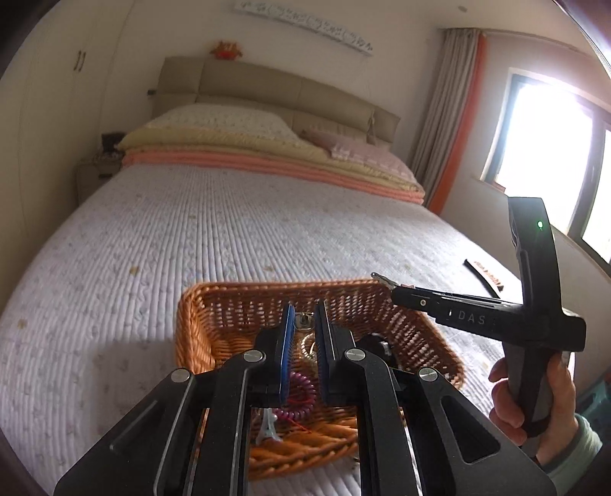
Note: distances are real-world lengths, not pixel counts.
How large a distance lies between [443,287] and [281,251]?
15.70 inches

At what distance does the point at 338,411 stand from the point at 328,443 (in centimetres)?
7.1

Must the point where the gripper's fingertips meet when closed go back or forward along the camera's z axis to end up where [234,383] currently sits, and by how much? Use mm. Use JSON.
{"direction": "back", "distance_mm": 68}

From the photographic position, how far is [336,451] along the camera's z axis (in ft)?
0.383

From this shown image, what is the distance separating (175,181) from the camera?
2.093ft

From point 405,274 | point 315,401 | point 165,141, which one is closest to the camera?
point 315,401

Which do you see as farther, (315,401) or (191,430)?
(315,401)

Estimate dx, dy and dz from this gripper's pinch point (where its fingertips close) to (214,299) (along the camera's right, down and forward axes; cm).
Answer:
(-9.3, 1.3, 9.5)

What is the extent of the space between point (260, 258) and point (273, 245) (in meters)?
0.058

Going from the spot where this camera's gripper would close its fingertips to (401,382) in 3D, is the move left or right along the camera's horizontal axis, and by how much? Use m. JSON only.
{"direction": "right", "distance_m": 0.034}

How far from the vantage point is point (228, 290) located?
0.230 meters

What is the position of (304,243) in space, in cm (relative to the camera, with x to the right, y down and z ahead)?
(-0.2, -1.9, 49.6)

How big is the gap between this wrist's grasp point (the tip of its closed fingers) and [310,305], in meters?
0.148

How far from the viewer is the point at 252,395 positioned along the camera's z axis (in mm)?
66

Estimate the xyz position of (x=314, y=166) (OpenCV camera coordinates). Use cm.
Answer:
(4.3, -40.7, 106.5)

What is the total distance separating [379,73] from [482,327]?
2.156 m

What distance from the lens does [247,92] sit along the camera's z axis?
1205mm

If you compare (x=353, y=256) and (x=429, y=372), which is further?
(x=353, y=256)

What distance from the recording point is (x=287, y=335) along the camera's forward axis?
0.094 m

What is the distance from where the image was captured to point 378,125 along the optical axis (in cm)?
164.5

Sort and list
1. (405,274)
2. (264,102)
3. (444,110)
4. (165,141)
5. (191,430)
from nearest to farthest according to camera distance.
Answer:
1. (191,430)
2. (405,274)
3. (165,141)
4. (264,102)
5. (444,110)

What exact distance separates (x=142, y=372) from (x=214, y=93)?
152.9 centimetres

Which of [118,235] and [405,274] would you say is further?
[405,274]

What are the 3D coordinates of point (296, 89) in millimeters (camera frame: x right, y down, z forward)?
(-57, -1090, 1301)

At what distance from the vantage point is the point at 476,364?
0.948 ft

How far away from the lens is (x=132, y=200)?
459mm

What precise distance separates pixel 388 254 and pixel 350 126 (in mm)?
1399
